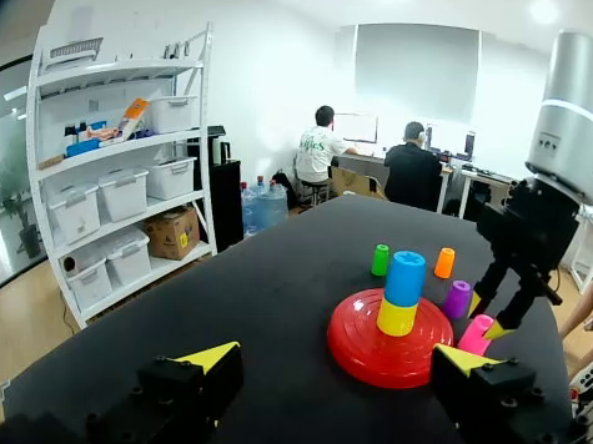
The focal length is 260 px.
Judging from the image, the blue cylinder at pixel (x=407, y=267) is about 64 mm long.
The blue cylinder at pixel (x=407, y=267) has a width of 39 mm.
Looking through the camera, the blue cylinder at pixel (x=407, y=267) is about 281 mm away.
The 3D distance between the green cylinder at pixel (x=380, y=267) and the yellow cylinder at pixel (x=396, y=319) comes to 185 mm.
